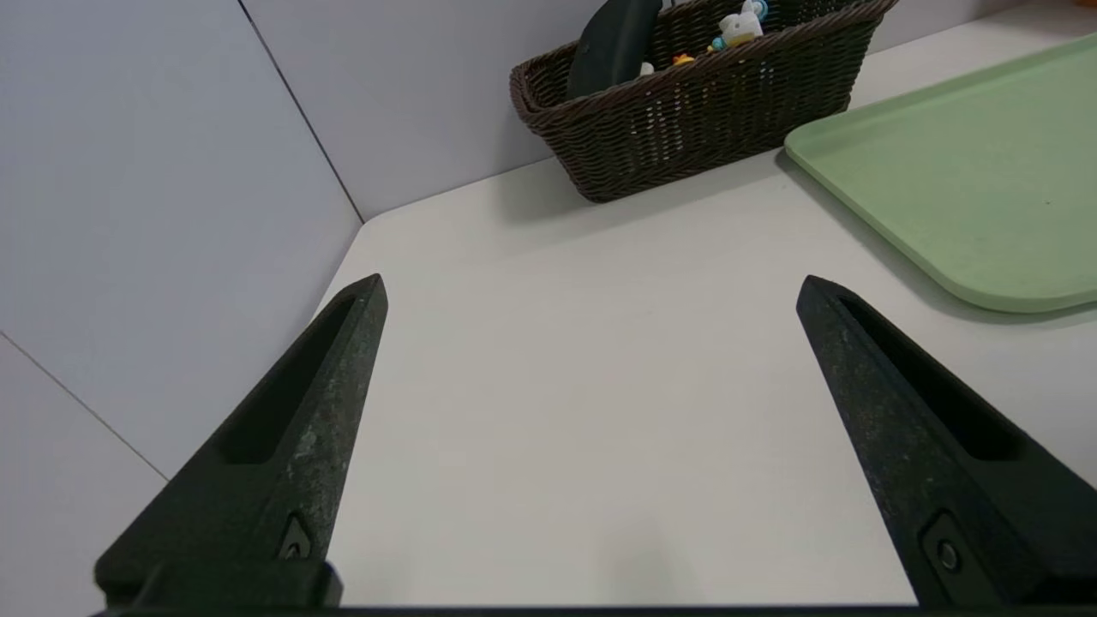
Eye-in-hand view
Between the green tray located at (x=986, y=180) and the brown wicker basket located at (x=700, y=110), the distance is nineteen centimetres.
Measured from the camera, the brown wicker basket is forty-three centimetres away.
